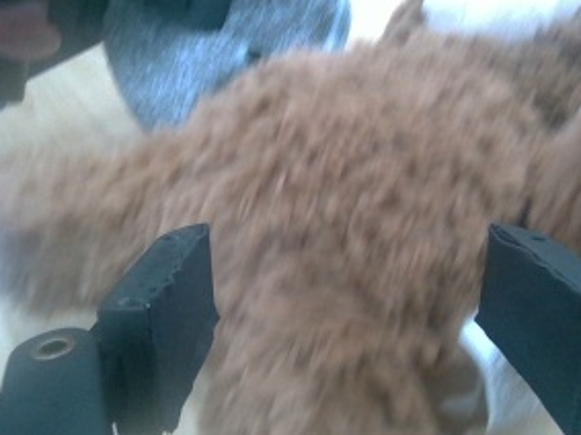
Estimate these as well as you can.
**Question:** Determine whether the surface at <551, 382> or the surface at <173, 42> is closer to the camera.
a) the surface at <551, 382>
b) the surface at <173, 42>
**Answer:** a

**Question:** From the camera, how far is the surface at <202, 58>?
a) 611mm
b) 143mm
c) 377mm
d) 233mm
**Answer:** d

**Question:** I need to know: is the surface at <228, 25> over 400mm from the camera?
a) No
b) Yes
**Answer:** a

